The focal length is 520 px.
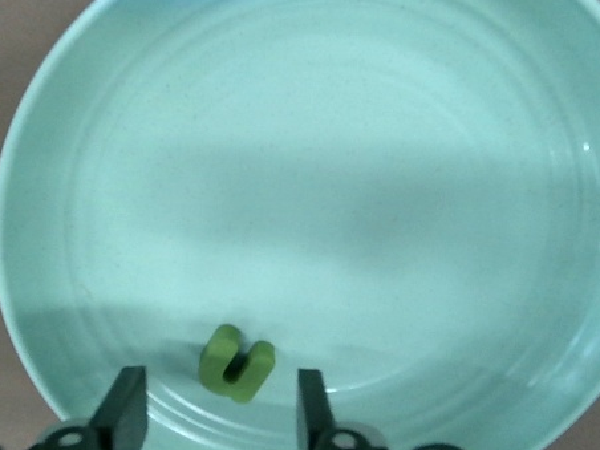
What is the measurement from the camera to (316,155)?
0.157 metres

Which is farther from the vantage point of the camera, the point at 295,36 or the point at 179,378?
the point at 179,378

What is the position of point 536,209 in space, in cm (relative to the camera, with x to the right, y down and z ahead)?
(7.4, -0.5, 16.6)

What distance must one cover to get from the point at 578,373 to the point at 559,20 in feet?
0.368

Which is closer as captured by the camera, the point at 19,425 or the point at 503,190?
the point at 503,190

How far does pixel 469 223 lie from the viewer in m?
0.168

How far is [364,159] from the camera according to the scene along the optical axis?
0.521ft

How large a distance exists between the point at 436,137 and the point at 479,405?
97 mm

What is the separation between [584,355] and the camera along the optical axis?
17.6 centimetres

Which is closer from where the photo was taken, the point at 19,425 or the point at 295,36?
the point at 295,36

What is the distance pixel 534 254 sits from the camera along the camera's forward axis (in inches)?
6.74

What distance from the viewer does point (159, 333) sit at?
6.82 inches

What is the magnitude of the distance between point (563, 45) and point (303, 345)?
0.120 m

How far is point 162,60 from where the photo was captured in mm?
139

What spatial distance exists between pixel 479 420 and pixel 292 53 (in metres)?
0.141

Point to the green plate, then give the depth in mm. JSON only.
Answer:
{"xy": [360, 155], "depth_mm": 158}

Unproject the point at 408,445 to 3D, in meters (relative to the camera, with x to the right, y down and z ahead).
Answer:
(0.039, 0.080, 0.192)

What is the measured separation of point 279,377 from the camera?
184 mm
